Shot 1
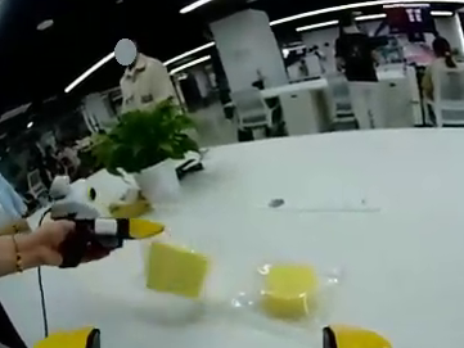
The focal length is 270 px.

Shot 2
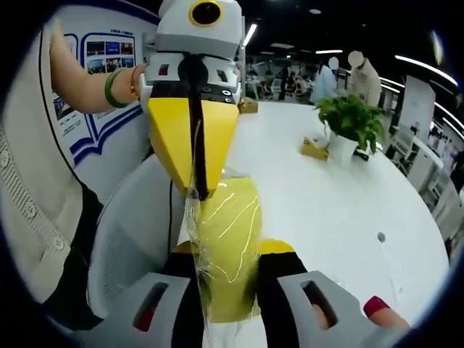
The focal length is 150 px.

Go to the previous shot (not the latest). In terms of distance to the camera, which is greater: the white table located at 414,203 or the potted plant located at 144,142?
potted plant
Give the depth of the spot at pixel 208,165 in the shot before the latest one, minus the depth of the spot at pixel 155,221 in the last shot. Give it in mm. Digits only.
819
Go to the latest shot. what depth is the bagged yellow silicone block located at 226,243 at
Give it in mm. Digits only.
76
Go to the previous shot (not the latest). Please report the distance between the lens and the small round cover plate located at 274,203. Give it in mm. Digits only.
669
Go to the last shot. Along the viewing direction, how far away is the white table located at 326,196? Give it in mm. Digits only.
446
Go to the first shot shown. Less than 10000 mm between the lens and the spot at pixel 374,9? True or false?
True.
